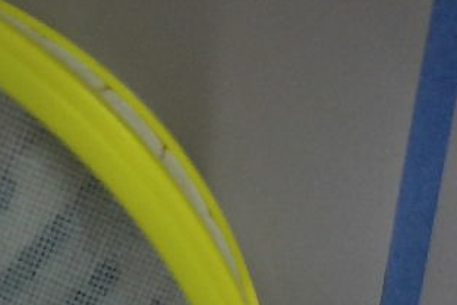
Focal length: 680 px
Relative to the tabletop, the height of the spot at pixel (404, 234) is 0.0 in.
